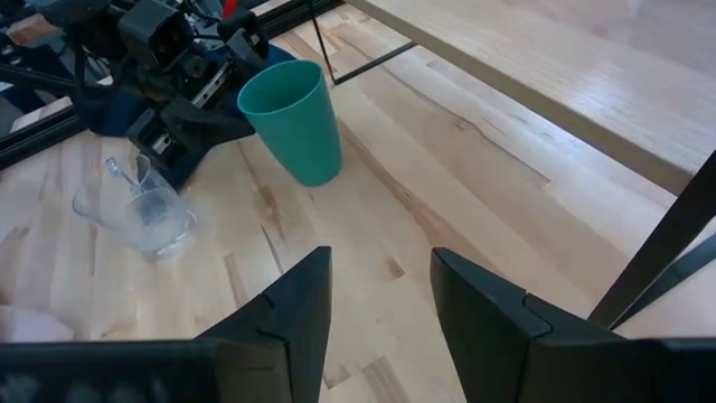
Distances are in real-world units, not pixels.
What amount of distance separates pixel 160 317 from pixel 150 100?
22.1cm

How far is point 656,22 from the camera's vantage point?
16.9 centimetres

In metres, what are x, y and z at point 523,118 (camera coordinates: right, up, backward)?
(0.165, 0.080, -0.356)

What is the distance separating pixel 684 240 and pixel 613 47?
0.092 meters

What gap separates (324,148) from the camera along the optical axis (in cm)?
33.7

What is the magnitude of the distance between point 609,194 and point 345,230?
0.705 ft

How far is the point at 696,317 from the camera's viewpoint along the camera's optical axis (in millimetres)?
220

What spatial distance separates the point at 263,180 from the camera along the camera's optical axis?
15.61 inches

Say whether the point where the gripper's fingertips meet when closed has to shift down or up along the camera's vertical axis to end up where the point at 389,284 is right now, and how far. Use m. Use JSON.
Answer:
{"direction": "down", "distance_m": 0.048}

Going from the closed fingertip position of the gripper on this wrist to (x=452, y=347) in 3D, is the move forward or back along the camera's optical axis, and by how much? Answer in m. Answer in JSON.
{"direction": "back", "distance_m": 0.018}

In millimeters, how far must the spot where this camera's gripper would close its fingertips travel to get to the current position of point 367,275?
188

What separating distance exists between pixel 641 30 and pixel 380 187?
0.221 meters

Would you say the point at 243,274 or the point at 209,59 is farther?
the point at 209,59

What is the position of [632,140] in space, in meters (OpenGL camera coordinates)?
(0.100, 0.021, -0.130)

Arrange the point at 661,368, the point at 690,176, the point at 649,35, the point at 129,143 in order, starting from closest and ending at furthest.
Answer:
the point at 661,368
the point at 690,176
the point at 649,35
the point at 129,143

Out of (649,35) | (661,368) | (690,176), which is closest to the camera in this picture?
(661,368)

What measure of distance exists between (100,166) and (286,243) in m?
0.350

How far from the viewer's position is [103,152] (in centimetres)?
52.7

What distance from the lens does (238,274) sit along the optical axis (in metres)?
0.324

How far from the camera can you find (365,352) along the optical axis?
256 mm

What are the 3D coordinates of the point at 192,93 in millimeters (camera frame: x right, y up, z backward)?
(-161, 105, -359)

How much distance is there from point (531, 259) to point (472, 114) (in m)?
0.174

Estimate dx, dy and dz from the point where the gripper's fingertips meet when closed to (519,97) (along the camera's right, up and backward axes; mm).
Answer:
(67, 66, -62)

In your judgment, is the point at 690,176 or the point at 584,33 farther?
the point at 584,33

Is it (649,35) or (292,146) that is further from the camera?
(292,146)

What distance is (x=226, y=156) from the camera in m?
0.443

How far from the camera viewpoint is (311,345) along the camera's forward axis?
72 mm
